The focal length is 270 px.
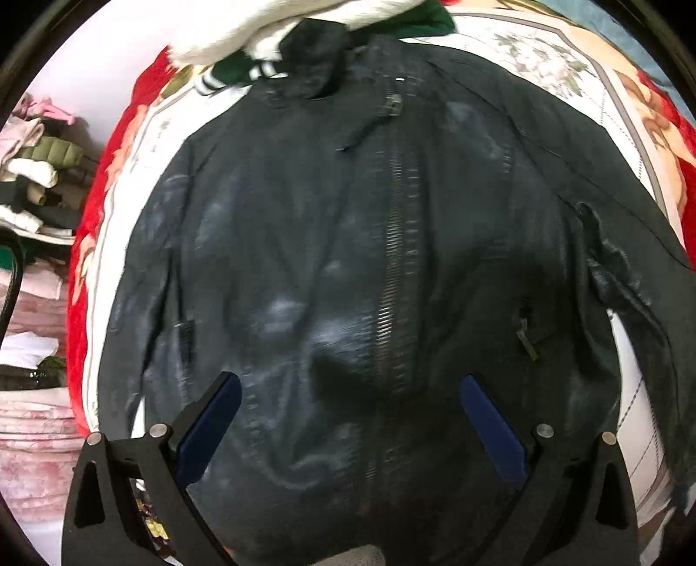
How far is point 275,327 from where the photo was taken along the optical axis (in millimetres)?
205

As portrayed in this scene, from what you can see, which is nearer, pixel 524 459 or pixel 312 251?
pixel 524 459

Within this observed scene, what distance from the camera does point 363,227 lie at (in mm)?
193

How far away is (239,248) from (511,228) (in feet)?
0.742

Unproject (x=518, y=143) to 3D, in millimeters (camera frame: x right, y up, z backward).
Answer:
(149, 132, -170)

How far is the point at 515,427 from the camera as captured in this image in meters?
0.064

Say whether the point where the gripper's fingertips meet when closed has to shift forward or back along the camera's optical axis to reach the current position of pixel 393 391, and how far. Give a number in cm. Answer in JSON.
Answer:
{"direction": "forward", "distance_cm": 4.1}

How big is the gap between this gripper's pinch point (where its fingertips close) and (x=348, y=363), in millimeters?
52

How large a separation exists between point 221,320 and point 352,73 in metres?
0.289

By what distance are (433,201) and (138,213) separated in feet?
1.405

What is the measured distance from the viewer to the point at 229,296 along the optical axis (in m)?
0.221

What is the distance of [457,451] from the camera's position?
15.2cm

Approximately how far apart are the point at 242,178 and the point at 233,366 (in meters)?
0.177

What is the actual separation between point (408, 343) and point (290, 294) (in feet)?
0.317

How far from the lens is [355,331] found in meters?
0.183

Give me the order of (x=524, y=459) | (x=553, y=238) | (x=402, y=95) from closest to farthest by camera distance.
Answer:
(x=524, y=459) < (x=553, y=238) < (x=402, y=95)

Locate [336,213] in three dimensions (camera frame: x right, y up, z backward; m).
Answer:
(-0.009, 0.063, -0.202)

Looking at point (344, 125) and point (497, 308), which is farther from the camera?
point (344, 125)

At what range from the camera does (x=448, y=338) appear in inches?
6.70

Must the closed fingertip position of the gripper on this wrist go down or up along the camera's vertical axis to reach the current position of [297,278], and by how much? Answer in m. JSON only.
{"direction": "up", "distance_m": 0.047}

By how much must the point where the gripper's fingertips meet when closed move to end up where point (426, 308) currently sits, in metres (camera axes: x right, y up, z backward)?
(0.053, 0.026, -0.046)

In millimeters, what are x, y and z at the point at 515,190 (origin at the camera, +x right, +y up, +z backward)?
(132, 82, -168)

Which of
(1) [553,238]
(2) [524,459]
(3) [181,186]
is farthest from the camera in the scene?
(3) [181,186]

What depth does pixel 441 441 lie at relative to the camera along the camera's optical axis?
0.514 feet

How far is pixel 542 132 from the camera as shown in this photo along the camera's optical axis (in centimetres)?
15.9

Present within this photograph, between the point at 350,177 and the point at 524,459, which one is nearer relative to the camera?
the point at 524,459

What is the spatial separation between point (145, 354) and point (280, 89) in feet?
1.155
